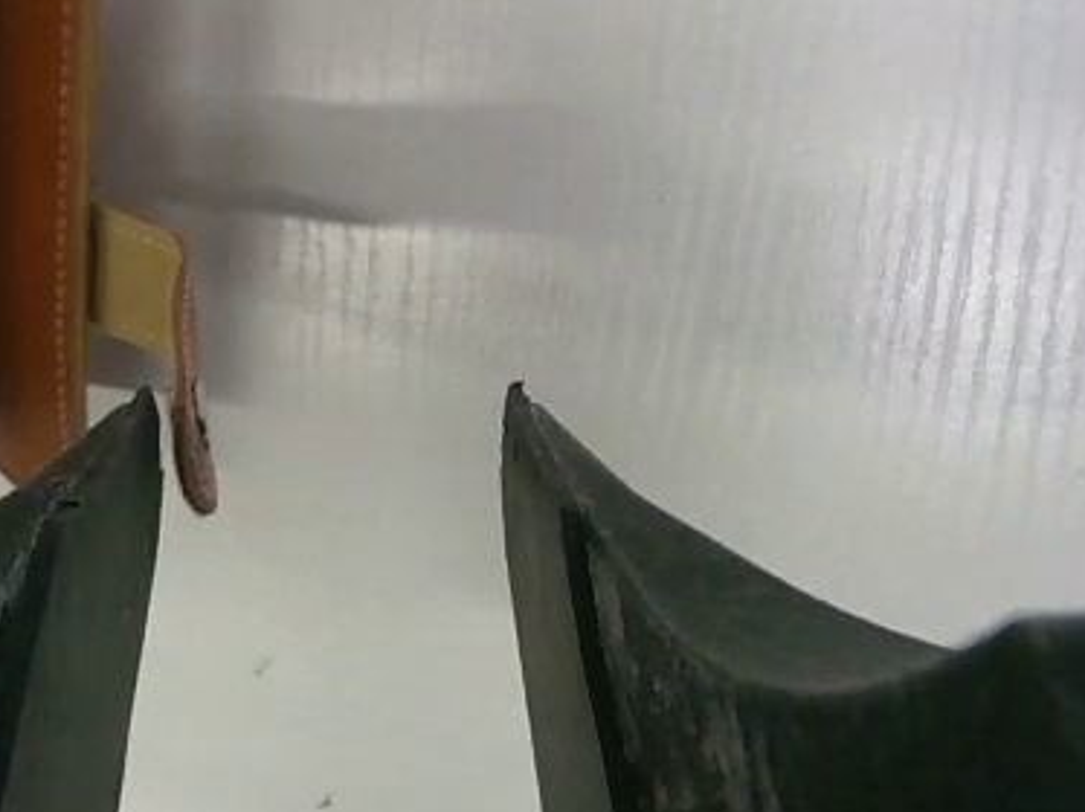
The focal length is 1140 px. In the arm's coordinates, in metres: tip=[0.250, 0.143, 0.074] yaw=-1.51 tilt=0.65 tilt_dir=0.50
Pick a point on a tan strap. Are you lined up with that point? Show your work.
Tan strap: pixel (140, 259)
Where the gripper would land if it went straight down: (450, 292)
Gap right in the picture: about -0.043 m
Gap up in the picture: about 0.012 m
Picture right, in the arm's axes = (cos(yaw), sin(yaw)) = (cos(-1.51), sin(-1.51)) = (0.061, -0.998)
Picture up, in the arm's axes = (-sin(yaw), cos(yaw)) = (0.998, 0.061)
Move = gap right * picture right + gap up * picture up = -0.043 * (0.061, -0.998) + 0.012 * (0.998, 0.061) = (0.009, 0.044) m
New position = tip + move = (0.250, 0.143) + (0.009, 0.044) = (0.259, 0.187) m
Length of the move = sqrt(0.009^2 + 0.044^2) = 0.045 m
Lined up (within 0.02 m)? 0.045 >= 0.02, so no
